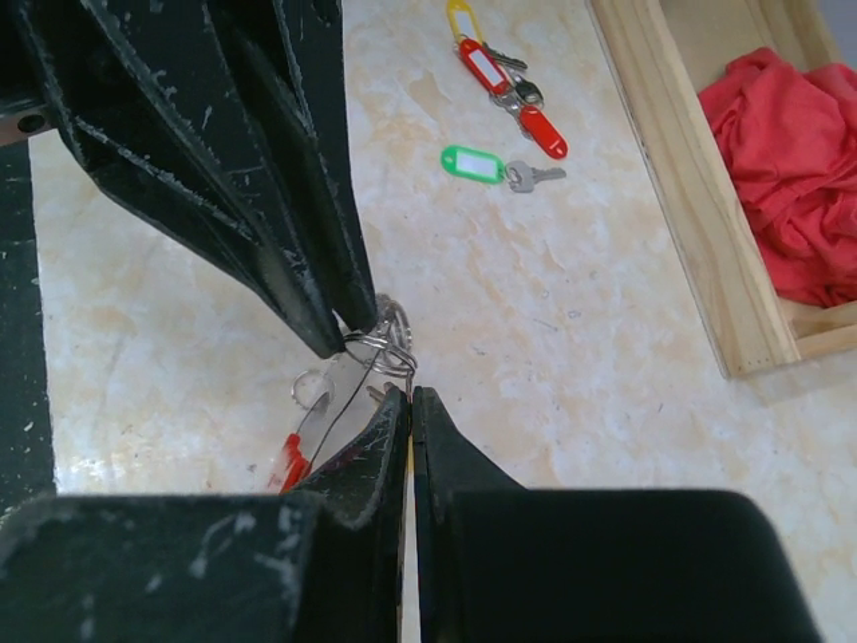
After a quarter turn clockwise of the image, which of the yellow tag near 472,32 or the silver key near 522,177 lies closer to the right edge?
The yellow tag
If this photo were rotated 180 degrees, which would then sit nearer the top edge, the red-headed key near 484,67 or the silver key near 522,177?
The silver key
